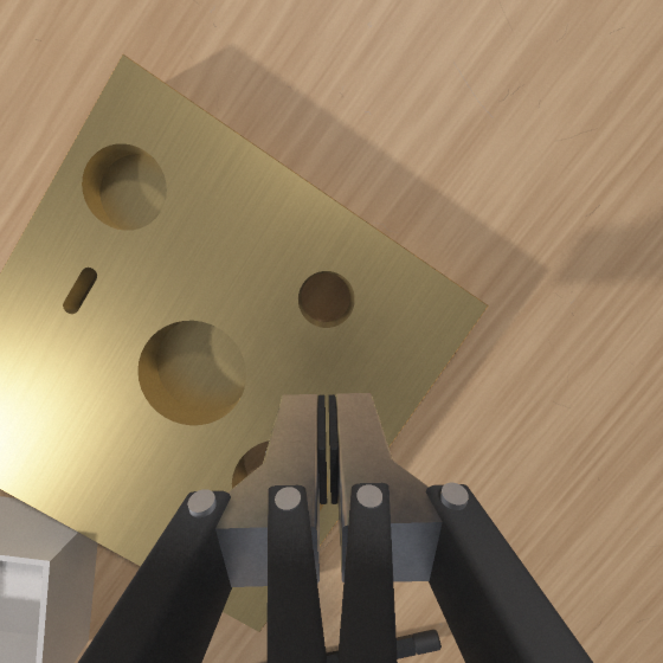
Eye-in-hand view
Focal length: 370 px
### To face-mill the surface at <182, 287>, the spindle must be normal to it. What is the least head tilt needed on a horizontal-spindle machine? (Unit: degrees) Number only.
90

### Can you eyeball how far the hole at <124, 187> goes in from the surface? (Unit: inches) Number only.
0.5

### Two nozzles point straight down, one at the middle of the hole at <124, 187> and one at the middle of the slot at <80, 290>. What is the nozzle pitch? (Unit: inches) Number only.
1.7

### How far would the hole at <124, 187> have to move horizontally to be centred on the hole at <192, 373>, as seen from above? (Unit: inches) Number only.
3.0

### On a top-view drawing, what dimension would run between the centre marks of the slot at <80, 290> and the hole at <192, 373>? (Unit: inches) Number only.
2.1

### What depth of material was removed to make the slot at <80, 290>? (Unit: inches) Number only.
0.4

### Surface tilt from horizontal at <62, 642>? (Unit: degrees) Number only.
90

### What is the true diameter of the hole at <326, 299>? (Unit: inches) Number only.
0.9

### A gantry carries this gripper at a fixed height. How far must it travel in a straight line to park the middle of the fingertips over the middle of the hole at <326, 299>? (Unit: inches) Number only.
1.2

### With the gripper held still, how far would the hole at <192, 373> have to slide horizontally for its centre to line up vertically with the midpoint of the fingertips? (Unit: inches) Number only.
2.1

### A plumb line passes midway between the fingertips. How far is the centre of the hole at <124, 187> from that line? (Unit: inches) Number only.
4.1

